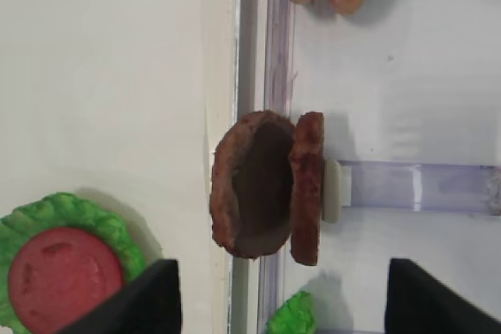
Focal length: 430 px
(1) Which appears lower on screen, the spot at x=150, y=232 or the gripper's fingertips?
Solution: the gripper's fingertips
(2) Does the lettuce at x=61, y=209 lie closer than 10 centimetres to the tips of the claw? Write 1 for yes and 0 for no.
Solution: 0
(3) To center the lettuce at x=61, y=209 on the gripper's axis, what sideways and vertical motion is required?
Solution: left: 15.5 centimetres, then down: 5.2 centimetres
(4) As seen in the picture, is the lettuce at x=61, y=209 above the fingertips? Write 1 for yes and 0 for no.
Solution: 1
